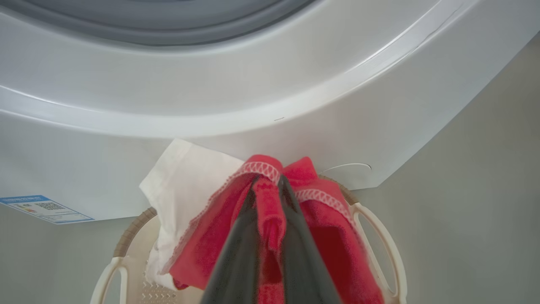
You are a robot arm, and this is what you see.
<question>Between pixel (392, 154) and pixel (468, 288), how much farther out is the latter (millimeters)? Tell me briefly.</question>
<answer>Roughly 91 millimetres.</answer>
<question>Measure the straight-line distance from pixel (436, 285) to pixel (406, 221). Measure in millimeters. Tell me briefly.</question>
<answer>120 millimetres</answer>
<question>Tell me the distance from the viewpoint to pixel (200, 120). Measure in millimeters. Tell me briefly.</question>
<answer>It's about 209 millimetres away.</answer>
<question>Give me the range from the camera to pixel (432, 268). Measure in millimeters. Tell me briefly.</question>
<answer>369 millimetres, roughly.</answer>
